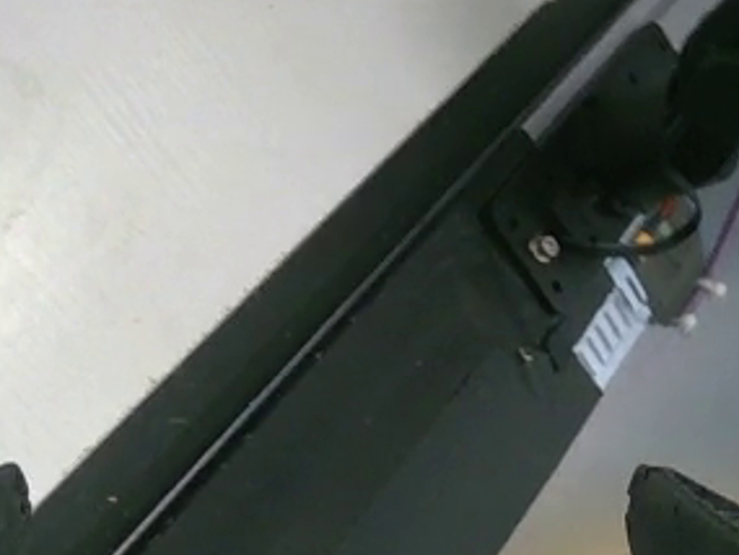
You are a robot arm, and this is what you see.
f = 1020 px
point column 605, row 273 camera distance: 540 mm.
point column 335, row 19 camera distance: 466 mm.
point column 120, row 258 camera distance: 378 mm.
